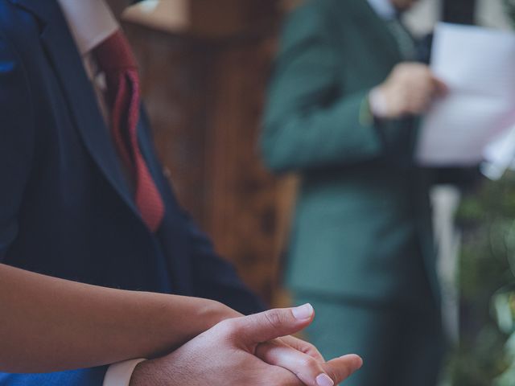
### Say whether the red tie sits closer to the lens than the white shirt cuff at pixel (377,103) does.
Yes.

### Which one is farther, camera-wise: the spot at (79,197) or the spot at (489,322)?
spot at (489,322)

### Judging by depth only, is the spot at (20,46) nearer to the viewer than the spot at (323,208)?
Yes.

